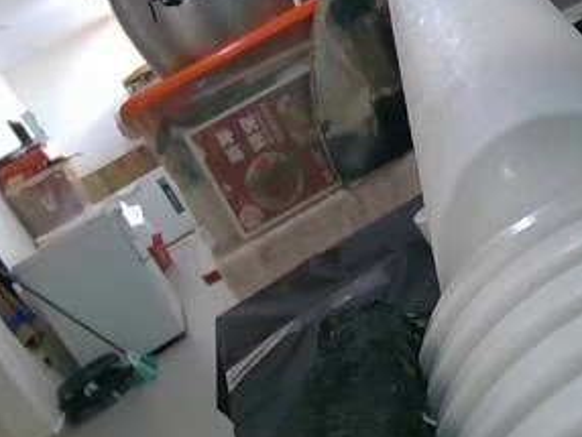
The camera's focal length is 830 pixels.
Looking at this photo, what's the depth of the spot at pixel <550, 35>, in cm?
14 centimetres.

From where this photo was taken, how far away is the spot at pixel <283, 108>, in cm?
125 centimetres.

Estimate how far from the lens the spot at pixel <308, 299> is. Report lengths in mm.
811 millimetres.

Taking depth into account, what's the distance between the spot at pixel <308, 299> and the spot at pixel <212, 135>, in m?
0.50 metres.

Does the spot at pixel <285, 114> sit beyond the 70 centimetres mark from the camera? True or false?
True.

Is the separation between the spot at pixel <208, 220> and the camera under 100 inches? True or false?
True.

